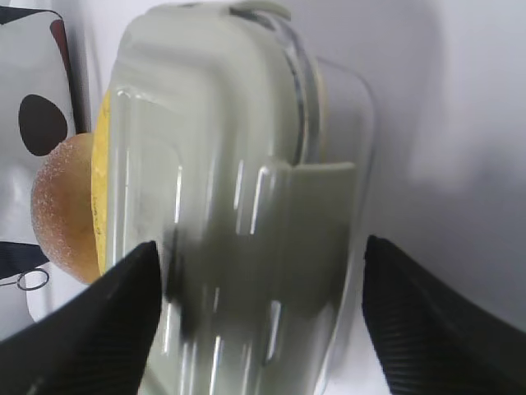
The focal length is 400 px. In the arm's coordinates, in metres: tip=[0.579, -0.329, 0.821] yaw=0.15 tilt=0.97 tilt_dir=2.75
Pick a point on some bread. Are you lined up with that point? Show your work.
Bread: at (62, 206)
Going straight down, the gripper lands at: (261, 267)
Gap right in the image ≈ -0.213 m
Gap up in the image ≈ 0.012 m
Image right, in the arm's axes = (cos(yaw), sin(yaw)) = (cos(0.15), sin(0.15)) = (0.989, 0.149)
Image up, in the arm's axes = (-sin(yaw), cos(yaw)) = (-0.149, 0.989)
Move = gap right × image right + gap up × image up = -0.213 × (0.989, 0.149) + 0.012 × (-0.149, 0.989) = (-0.212, -0.020) m
Target = tip + move = (0.579, -0.329) + (-0.212, -0.020) = (0.367, -0.349) m
Length of the move = √((-0.212)² + (-0.020)²) = 0.213 m
Lined up (within 0.02 m)? 0.213 ≥ 0.02, so no
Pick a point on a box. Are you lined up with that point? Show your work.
Box: at (237, 206)
Going straight down, the gripper lands at: (261, 267)
Gap right in the image ≈ 0.021 m (measured in the arm's xy plane; from this camera angle, the point appears left of the landing spot)
Gap up in the image ≈ 0.020 m
Image right, in the arm's axes = (cos(yaw), sin(yaw)) = (cos(0.15), sin(0.15)) = (0.989, 0.149)
Image up, in the arm's axes = (-sin(yaw), cos(yaw)) = (-0.149, 0.989)
Move = gap right × image right + gap up × image up = 0.021 × (0.989, 0.149) + 0.020 × (-0.149, 0.989) = (0.018, 0.023) m
Target = tip + move = (0.579, -0.329) + (0.018, 0.023) = (0.597, -0.306) m
Length of the move = √(0.018² + 0.023²) = 0.029 m
Lined up (within 0.02 m)? 0.029 ≥ 0.02, so no
